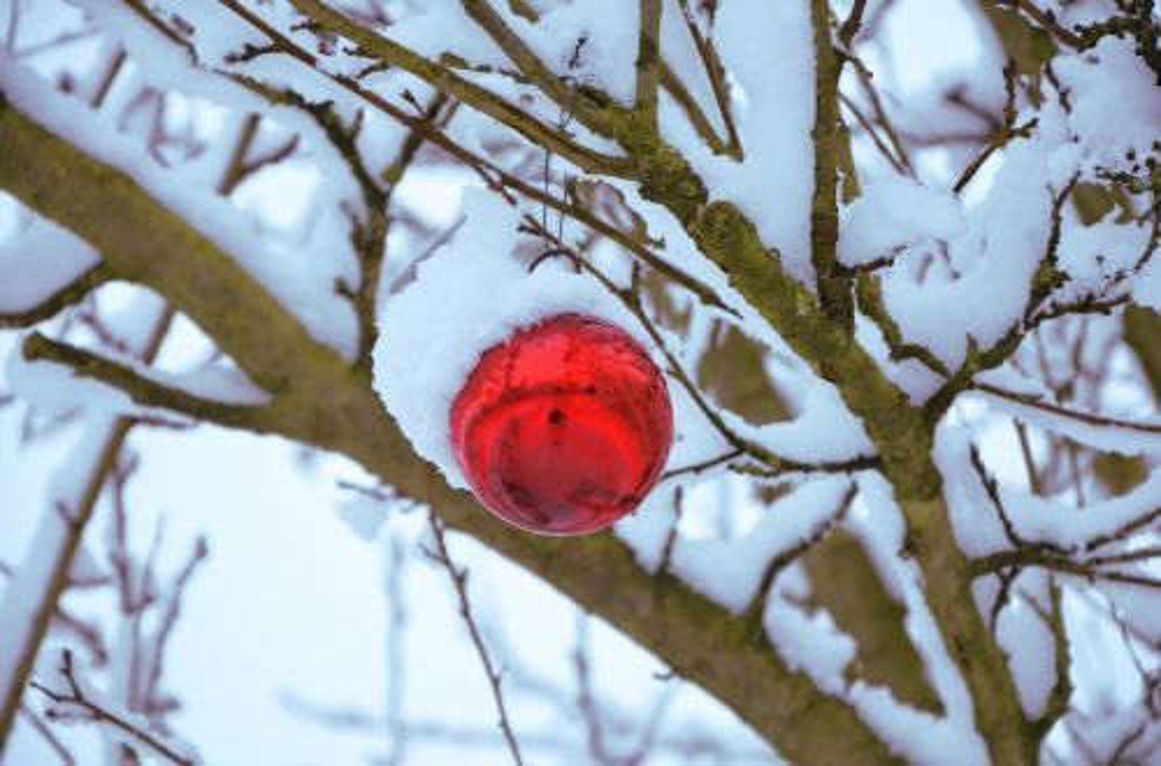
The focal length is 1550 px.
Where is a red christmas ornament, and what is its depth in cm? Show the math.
Position in the image: (563, 425)
Endpoints: (477, 493), (648, 358)
Span in pixels = √((648 − 477)² + (493 − 358)²) = 218 px
Physical span ≈ 7.0 cm
Distance from the camera = focal length × physical span / span in pixels = 1550 × 7.0 / 218 = 49.8 cm
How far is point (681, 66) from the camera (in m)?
0.538
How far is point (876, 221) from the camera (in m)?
0.489
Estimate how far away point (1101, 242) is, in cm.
53.9
